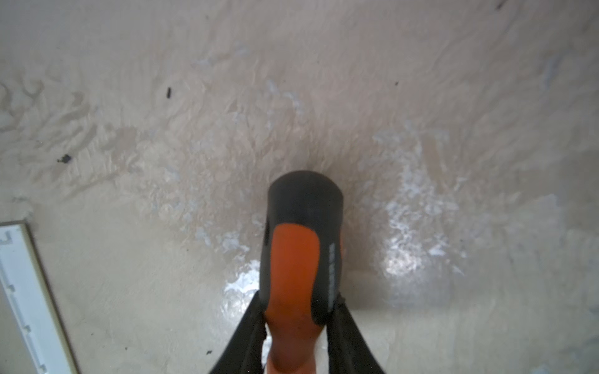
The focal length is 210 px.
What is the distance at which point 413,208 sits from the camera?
0.086 m

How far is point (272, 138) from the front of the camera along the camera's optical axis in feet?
0.294

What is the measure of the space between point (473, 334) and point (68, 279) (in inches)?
8.28

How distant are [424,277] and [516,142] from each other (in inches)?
2.32

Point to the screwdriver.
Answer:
(301, 246)

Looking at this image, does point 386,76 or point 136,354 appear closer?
point 386,76

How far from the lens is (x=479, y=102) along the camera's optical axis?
0.076m

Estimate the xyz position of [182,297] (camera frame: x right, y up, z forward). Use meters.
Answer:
(-0.060, -0.056, 0.111)

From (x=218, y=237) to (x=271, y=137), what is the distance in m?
0.052

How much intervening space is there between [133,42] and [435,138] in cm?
13.1

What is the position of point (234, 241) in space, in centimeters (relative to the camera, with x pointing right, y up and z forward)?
(-3.0, -2.6, 10.1)

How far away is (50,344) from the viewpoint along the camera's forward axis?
0.128 meters

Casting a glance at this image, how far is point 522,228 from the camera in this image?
0.266ft

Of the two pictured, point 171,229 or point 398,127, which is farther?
point 171,229

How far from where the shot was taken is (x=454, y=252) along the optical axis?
8.6 cm

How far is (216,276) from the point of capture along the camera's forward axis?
0.106 meters

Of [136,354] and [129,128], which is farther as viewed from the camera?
[136,354]

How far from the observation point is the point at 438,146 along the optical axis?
81 mm
